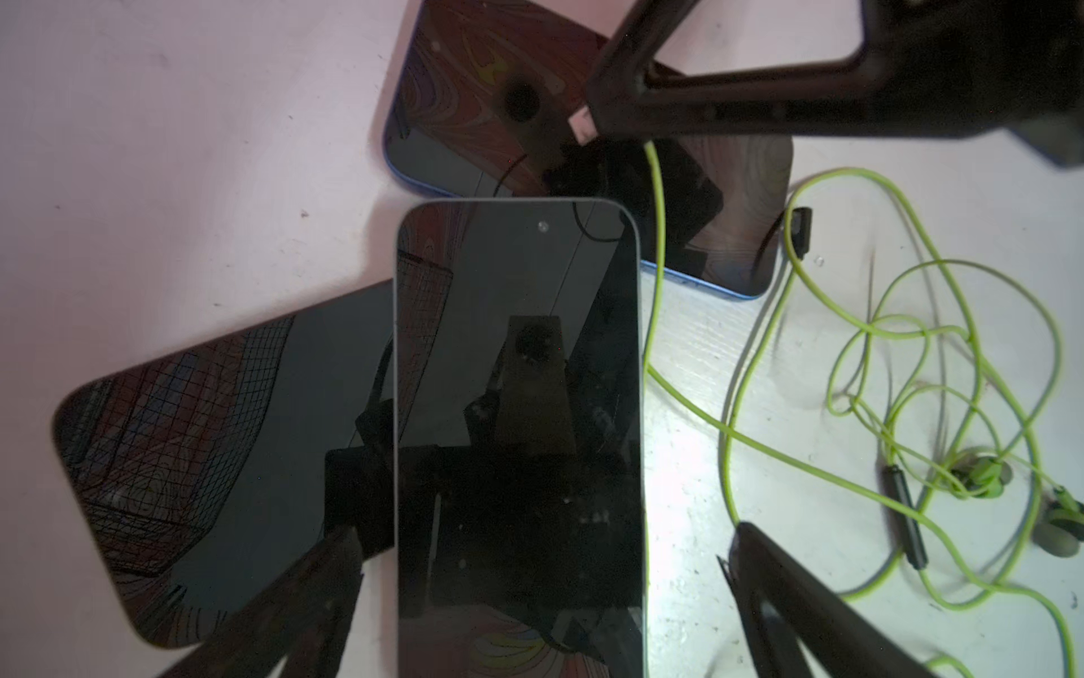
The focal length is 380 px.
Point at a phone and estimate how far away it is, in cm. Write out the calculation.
Location: (517, 295)
Endpoints: (396, 440), (641, 437)
Apparent size = sqrt((641 - 396)**2 + (440 - 437)**2) = 245 px
True size ~ 7.7 cm
Distance from the camera = focal length * true size / apparent size = 380 * 7.7 / 245 = 11.9 cm
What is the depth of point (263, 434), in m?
0.109
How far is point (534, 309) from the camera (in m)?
0.124
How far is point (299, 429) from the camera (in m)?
0.111
